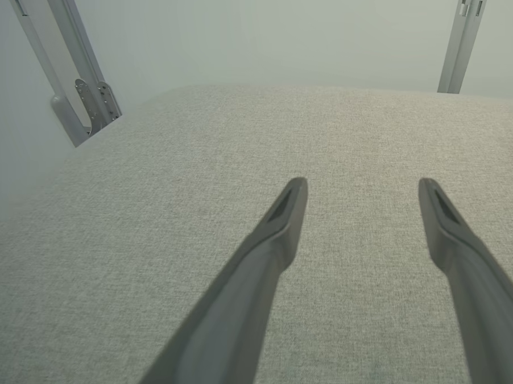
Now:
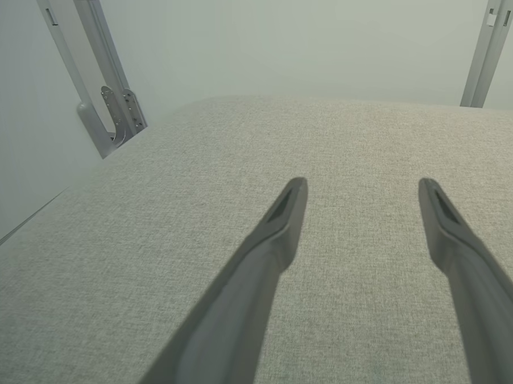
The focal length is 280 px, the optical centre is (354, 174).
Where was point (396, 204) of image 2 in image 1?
[365, 177]
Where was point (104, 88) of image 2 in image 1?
[78, 81]
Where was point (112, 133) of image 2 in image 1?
[88, 127]
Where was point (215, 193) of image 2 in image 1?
[191, 171]
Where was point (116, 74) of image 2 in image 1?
[90, 66]
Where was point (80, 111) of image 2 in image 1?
[54, 104]
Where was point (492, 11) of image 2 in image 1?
[464, 1]
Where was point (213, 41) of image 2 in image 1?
[189, 31]
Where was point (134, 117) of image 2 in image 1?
[110, 111]
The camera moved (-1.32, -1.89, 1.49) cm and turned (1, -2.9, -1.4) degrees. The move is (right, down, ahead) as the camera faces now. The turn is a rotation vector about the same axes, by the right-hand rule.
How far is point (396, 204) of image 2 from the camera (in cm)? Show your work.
Match in image 1: (365, 177)
Lens distortion: small
With the camera's turn undone = (365, 177) rotated by (-1, 2.9, 1.4) degrees = (379, 182)
Shift in y = 182 - 204 = -22 px
Pixels from centre = 182 - 174 = 8 px
Depth = (focal length * move down - pixels from centre * move ahead) / shift = (280 * (-1.89) - 8 * 1.49) / (-22) = (-529.2 - 11.92) / (-22) = -541.12 / (-22) = 24.6 cm
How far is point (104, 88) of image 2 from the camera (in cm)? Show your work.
Match in image 1: (78, 81)
Lens distortion: too large to triangulate
Depth by eye ~ 67.6 cm
